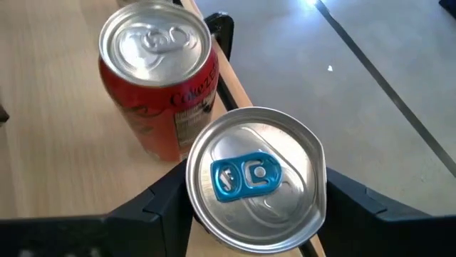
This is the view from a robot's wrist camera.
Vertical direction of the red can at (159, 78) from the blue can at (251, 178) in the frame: up
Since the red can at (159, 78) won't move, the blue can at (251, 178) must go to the left in the image to meet it.
